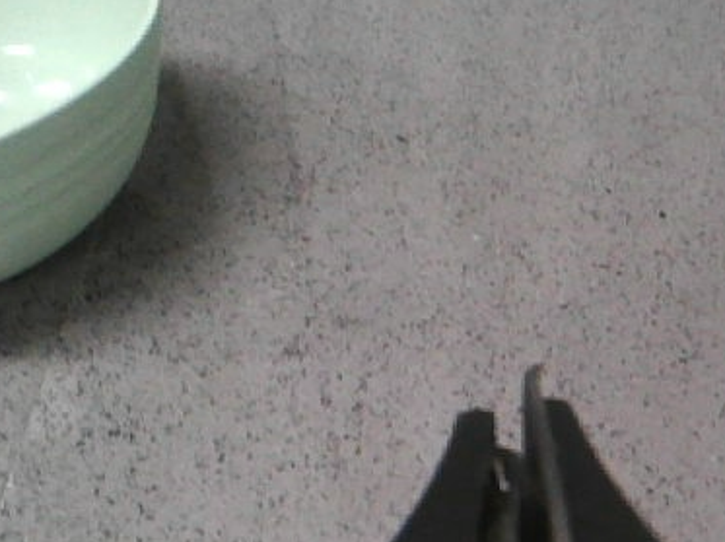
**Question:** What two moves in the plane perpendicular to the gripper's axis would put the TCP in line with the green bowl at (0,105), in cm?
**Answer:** It's 22.2 cm left and 3.0 cm down.

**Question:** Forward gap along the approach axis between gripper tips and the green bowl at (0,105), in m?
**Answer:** 0.310 m.

